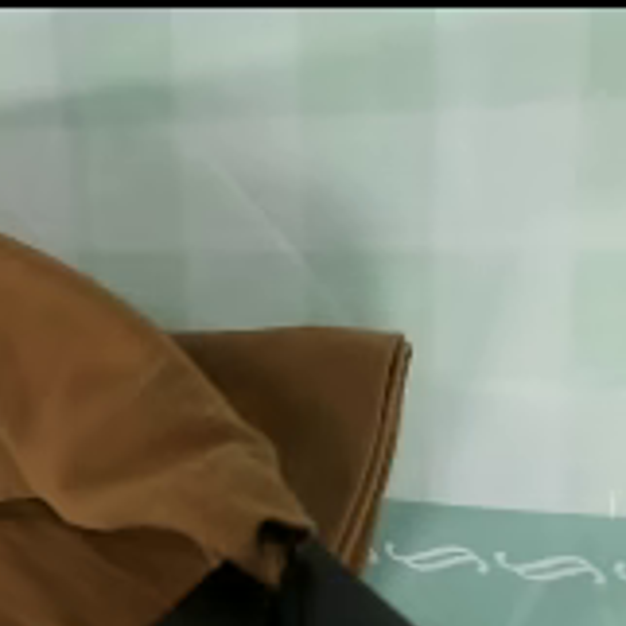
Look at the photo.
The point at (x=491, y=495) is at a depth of 28.8cm.
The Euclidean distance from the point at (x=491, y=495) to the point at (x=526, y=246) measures 8.1cm.
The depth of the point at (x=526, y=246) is 26.9cm.
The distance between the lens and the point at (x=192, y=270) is 29.6cm.
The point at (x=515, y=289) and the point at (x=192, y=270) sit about 10.4cm from each other.
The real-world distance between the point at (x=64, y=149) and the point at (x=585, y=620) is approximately 23.1cm.
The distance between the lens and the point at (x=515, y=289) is 27.3cm.
